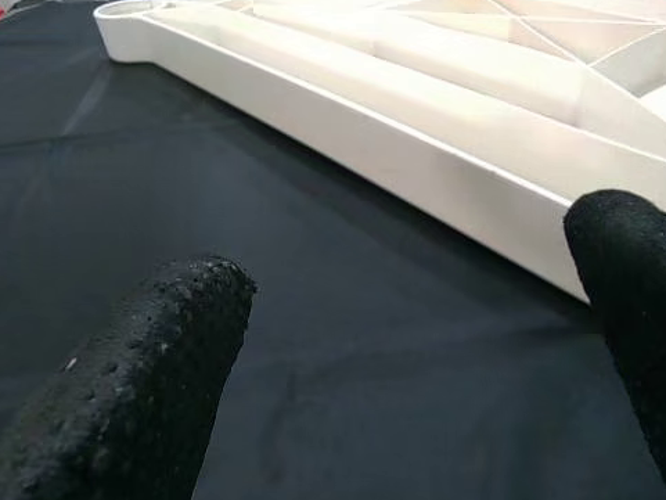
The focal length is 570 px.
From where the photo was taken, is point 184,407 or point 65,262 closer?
point 184,407

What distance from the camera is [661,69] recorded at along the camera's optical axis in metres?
0.303

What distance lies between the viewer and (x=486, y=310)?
20.7cm

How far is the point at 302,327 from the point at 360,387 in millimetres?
35

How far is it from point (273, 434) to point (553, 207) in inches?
4.38

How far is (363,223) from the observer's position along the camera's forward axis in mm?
257

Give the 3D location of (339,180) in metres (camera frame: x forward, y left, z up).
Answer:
(0.286, -0.003, 0.036)

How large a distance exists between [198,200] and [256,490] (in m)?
0.160

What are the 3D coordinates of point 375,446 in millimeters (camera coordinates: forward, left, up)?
(168, -13, -58)

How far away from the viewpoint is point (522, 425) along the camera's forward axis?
0.168m

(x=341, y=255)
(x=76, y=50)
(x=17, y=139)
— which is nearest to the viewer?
(x=341, y=255)

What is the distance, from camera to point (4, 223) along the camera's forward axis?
27.8 centimetres

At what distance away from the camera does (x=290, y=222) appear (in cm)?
26.3

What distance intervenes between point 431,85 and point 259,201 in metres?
0.100

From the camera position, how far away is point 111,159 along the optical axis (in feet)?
1.064

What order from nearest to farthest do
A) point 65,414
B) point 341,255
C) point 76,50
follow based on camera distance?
point 65,414 < point 341,255 < point 76,50

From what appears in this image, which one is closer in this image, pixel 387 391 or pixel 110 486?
pixel 110 486

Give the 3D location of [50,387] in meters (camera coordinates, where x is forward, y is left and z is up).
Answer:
(0.067, 0.032, -0.015)

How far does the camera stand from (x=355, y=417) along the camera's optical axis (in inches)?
6.97

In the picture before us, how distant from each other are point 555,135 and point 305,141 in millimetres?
127

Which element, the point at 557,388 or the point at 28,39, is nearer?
the point at 557,388

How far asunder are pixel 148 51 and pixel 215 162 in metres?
0.134

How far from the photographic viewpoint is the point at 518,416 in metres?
0.171
